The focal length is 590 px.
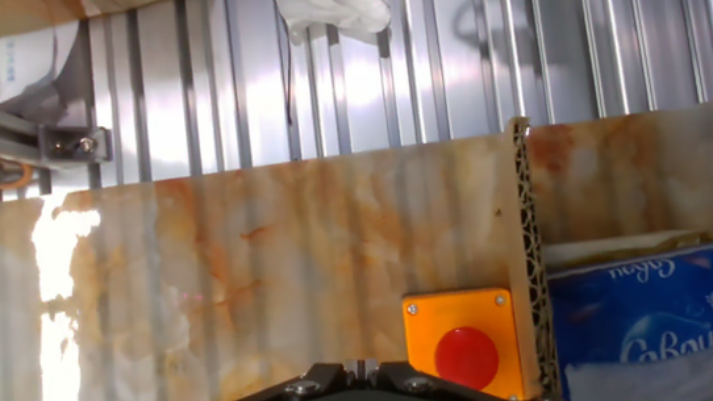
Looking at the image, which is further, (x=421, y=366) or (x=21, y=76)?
(x=21, y=76)

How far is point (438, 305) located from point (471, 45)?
0.216 metres

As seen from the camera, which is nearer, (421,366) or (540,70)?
(421,366)

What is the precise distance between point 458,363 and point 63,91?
0.373 m

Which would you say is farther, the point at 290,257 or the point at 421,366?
the point at 290,257

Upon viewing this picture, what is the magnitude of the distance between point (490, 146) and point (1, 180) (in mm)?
381

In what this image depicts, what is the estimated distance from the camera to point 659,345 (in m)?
0.362

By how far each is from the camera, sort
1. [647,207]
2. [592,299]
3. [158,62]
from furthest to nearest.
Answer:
[158,62] > [647,207] > [592,299]

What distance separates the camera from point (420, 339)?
39.1cm

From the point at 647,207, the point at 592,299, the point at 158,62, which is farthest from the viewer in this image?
the point at 158,62

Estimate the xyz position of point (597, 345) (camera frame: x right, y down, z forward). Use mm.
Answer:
(151, 90, 368)

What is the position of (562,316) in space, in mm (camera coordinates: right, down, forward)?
(131, 74, 376)

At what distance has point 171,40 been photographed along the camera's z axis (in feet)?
1.602

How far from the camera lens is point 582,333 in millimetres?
372

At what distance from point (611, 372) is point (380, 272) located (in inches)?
6.93

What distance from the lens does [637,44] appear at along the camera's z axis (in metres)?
0.473

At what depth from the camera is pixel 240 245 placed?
468mm

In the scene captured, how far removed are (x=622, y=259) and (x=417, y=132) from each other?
0.178 metres

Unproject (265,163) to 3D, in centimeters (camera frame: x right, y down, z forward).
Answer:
(-7.3, -2.9, 47.5)

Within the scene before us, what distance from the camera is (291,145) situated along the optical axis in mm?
475

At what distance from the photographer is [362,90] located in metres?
0.477

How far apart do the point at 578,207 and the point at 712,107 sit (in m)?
0.132

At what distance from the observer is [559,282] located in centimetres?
38.4
